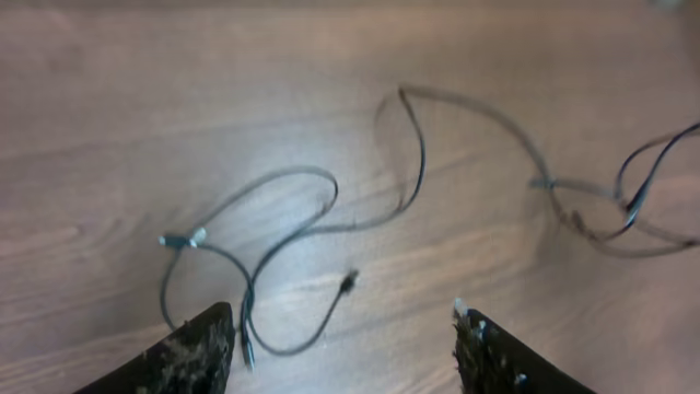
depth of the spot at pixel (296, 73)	0.485 m
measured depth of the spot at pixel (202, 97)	0.441 m
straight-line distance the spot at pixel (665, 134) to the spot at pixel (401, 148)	0.599 m
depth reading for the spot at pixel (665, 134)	0.713 m
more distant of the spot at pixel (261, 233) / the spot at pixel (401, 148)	the spot at pixel (401, 148)
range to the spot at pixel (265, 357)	0.420 m
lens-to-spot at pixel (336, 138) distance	0.489 m
